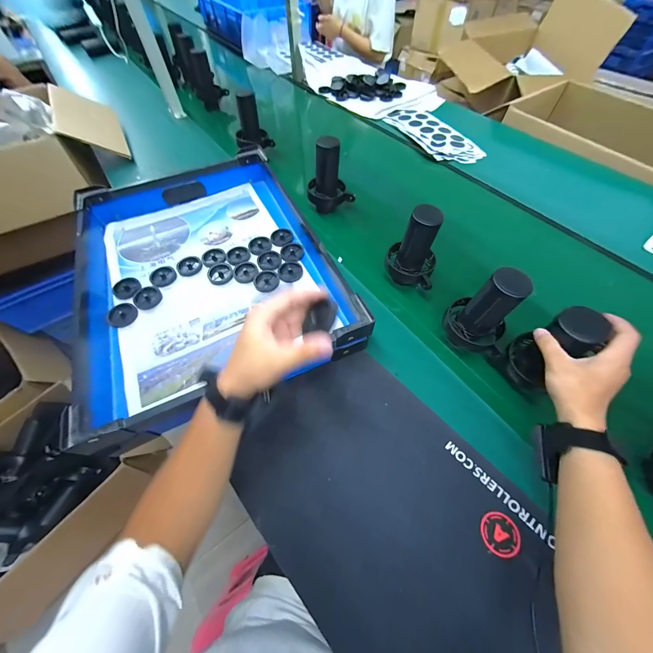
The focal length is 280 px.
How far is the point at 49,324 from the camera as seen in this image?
41.81 inches

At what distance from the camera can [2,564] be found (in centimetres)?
72.3

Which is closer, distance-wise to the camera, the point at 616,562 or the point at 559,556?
the point at 616,562

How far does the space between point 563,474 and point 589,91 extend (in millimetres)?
1402

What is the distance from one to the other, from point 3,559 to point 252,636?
900 millimetres

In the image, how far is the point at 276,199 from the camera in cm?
74.8

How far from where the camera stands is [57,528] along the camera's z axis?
0.709m

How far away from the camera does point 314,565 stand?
35.9cm

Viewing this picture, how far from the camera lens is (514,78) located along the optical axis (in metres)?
1.174

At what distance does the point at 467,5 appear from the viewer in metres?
1.577

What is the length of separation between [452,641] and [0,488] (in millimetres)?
1227

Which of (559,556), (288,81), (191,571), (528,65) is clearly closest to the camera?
(559,556)

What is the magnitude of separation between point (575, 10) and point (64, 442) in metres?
2.166

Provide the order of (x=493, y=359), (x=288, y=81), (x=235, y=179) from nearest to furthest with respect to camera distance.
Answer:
1. (x=493, y=359)
2. (x=235, y=179)
3. (x=288, y=81)

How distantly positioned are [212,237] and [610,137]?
144.3 centimetres

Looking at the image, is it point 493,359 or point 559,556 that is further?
point 493,359

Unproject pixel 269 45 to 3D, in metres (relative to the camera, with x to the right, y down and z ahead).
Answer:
(-0.275, -1.365, 1.348)

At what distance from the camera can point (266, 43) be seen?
133.8 cm

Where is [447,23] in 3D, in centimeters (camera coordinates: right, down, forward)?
(70.4, -176.4, 161.8)

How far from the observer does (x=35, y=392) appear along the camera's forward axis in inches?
35.03

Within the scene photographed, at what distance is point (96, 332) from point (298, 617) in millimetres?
568

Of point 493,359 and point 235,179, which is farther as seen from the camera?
point 235,179

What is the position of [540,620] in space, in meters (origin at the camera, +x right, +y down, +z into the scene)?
(0.233, 0.319, 0.302)
